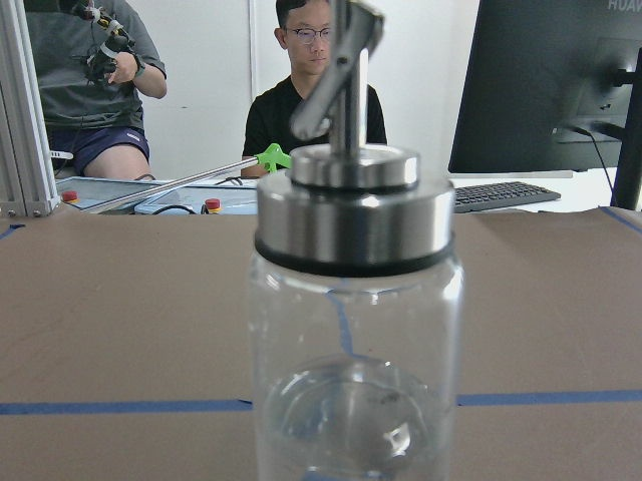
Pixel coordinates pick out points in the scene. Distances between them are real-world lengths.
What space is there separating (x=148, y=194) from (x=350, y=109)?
946 mm

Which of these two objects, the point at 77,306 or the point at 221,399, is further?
the point at 77,306

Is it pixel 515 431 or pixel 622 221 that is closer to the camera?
pixel 515 431

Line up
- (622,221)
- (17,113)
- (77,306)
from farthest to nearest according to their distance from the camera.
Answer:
1. (622,221)
2. (17,113)
3. (77,306)

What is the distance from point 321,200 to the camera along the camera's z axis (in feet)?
0.381

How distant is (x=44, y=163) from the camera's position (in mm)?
603

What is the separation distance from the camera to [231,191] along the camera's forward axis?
42.64 inches

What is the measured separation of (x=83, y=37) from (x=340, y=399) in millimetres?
1768

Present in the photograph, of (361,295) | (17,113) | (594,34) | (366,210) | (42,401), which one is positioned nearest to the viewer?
(366,210)

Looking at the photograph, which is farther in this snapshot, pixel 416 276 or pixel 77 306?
pixel 77 306

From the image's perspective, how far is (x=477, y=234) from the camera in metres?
0.588

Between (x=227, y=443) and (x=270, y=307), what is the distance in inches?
5.65

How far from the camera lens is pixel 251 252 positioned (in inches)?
20.69

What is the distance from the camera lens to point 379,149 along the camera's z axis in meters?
0.126

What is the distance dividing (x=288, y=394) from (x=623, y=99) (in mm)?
868

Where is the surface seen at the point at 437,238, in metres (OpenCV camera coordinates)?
(0.038, 0.000, 0.153)

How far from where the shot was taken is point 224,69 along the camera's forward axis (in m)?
2.378

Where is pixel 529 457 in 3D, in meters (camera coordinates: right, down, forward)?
(0.110, 0.117, 0.247)

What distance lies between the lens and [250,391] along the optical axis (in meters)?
0.296

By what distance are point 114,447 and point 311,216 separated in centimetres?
21.0

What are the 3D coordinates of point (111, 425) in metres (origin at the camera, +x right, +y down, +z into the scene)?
(-0.121, 0.107, 0.266)

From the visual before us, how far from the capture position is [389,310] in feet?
0.504

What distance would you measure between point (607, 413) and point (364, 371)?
0.212 metres
